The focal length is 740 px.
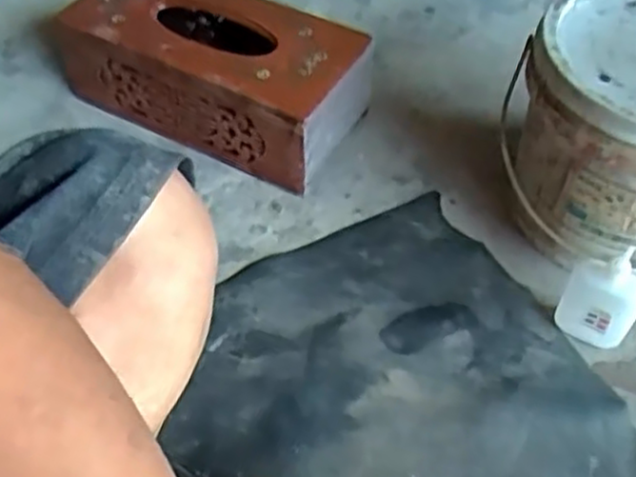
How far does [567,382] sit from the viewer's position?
538 mm

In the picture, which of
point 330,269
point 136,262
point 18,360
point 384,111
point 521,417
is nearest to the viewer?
point 18,360

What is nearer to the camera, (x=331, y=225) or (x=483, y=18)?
(x=331, y=225)

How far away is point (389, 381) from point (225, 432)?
0.120 m

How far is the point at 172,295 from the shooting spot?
342mm

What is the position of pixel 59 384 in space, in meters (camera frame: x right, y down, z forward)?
(-0.088, 0.050, 0.254)

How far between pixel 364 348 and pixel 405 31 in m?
0.397

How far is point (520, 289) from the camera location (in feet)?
1.911

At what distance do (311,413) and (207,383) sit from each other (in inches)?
3.10

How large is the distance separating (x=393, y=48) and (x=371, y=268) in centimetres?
29.2

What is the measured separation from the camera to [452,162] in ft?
2.169

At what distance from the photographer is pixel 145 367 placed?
0.341 m

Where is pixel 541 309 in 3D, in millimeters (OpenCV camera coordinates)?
(174, 56, 571)

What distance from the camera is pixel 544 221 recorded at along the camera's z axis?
0.579 m

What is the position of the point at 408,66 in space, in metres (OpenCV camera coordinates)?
(0.094, -0.177, 0.757)

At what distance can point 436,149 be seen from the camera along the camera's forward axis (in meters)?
0.678

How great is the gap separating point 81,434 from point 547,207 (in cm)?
41.7

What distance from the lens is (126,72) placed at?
2.136 feet

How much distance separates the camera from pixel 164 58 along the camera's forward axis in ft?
2.036

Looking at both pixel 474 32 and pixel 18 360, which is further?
pixel 474 32

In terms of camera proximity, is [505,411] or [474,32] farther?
[474,32]

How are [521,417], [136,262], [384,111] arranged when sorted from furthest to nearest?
[384,111] > [521,417] > [136,262]

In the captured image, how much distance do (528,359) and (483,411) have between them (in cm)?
6.2
